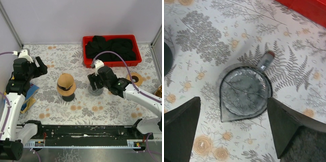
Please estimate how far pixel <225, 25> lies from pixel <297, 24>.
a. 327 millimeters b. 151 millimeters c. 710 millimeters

b.

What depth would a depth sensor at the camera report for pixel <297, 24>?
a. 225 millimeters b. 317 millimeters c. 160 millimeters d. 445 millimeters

b.

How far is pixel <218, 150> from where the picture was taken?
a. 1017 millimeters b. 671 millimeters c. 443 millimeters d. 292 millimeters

d.

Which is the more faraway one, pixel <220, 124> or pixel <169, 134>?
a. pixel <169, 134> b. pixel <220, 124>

b.

